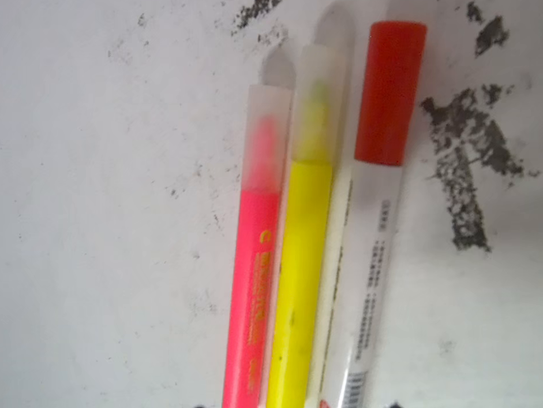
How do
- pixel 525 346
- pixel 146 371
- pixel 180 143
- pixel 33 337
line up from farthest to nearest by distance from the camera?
pixel 33 337
pixel 146 371
pixel 180 143
pixel 525 346

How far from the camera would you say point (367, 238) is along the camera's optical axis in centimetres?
12.4

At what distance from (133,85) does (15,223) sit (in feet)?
0.458

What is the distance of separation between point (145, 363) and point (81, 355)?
0.057 metres

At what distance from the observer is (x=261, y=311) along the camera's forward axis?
0.154 m

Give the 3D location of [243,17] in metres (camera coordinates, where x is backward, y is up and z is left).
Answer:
(-0.152, 0.067, 0.010)

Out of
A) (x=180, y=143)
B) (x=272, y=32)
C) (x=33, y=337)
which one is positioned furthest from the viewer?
(x=33, y=337)

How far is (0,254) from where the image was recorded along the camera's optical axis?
0.909 feet

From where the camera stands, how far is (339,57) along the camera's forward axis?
12.9cm

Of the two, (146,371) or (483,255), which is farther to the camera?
(146,371)

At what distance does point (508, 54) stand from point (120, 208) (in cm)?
17.9

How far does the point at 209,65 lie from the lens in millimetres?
163

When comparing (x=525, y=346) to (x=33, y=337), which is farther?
(x=33, y=337)

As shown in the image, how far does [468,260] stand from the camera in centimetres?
11.9

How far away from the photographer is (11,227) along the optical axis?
0.867ft

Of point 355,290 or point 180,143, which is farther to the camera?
point 180,143

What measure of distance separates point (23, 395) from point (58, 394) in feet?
0.151

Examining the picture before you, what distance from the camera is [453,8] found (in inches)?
4.44

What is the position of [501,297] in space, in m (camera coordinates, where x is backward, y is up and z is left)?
(-0.116, -0.027, -0.071)

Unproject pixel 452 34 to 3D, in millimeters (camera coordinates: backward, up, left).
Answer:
(-114, 47, -55)

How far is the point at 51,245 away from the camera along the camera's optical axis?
0.243 meters

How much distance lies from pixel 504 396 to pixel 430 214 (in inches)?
2.29

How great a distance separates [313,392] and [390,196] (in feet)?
0.281
